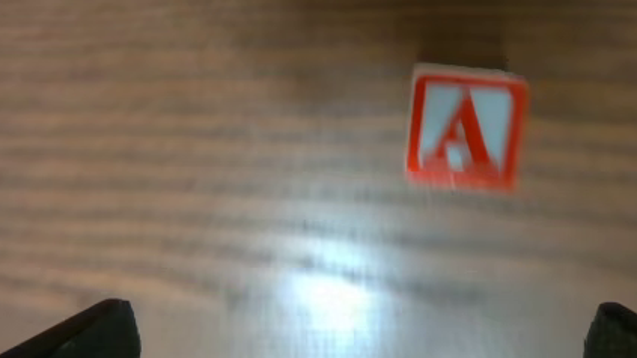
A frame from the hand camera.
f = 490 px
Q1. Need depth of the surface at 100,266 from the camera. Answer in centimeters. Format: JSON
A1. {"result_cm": 19.8}

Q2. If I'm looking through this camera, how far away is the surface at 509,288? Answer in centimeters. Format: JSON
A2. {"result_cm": 17.1}

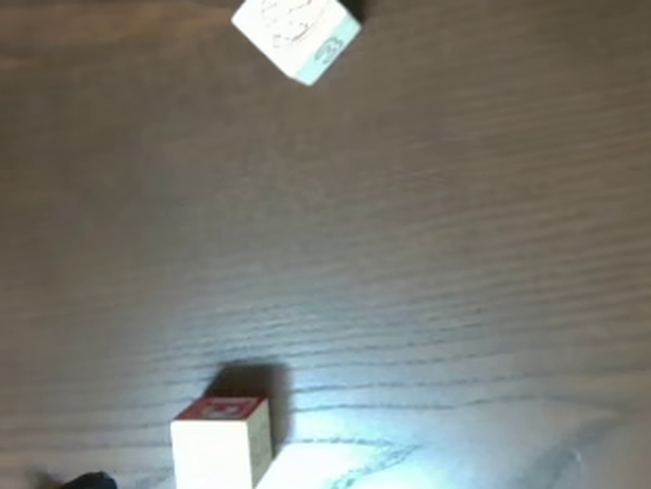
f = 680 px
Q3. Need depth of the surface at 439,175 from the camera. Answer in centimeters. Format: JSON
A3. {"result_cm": 26.5}

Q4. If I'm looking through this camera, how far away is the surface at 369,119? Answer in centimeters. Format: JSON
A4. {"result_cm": 26.9}

